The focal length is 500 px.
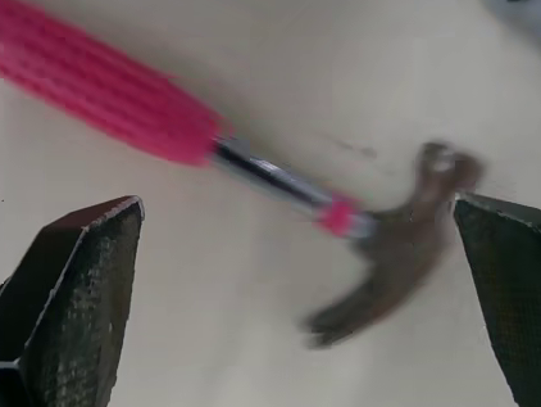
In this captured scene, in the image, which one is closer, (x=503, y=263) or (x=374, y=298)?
(x=503, y=263)

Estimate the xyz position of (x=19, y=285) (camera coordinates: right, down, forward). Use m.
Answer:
(-0.031, 0.010, 0.061)

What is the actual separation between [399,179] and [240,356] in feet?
0.238

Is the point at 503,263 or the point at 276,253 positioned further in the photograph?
the point at 276,253

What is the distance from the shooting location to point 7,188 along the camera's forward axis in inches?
5.54

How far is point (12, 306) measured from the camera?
0.193ft

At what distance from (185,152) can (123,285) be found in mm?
58

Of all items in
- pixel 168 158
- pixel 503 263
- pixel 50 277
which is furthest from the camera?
pixel 168 158

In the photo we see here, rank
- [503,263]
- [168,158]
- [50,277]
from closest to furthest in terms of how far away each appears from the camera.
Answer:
[50,277] < [503,263] < [168,158]

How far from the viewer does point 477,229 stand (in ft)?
0.307

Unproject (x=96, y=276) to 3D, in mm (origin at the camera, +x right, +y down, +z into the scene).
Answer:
(-25, 11, 72)

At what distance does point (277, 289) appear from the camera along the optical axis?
0.153 metres

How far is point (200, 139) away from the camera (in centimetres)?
13.9

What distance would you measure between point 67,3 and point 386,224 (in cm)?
11.4

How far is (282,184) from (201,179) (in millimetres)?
24

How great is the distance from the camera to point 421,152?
0.507 ft

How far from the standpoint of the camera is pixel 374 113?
15.1 cm

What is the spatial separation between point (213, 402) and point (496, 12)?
0.147 m

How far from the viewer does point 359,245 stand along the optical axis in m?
0.156

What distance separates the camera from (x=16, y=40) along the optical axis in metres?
0.125

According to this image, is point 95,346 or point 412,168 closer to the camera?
point 95,346

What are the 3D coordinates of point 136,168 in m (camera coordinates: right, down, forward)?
(-0.039, -0.010, 0.144)

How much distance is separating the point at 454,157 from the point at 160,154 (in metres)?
0.089
